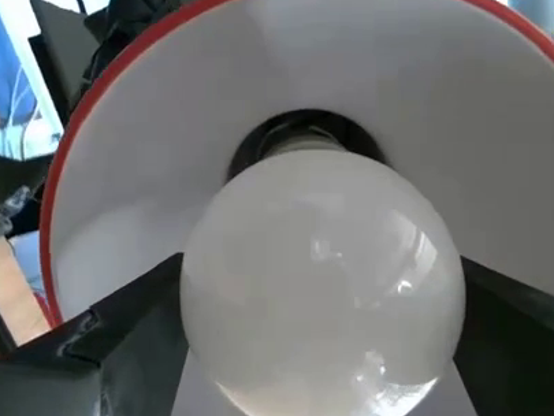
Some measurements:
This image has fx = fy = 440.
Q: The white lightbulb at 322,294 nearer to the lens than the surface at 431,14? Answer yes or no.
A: Yes
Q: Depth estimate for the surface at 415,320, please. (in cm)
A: I'd estimate 7.9 cm.
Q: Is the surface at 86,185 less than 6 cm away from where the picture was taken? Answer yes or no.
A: No
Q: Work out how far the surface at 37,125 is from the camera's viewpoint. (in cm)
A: About 230.0 cm.
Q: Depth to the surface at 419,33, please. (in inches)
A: I'd estimate 4.2 in.
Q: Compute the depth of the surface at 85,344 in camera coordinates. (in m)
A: 0.063 m from the camera.
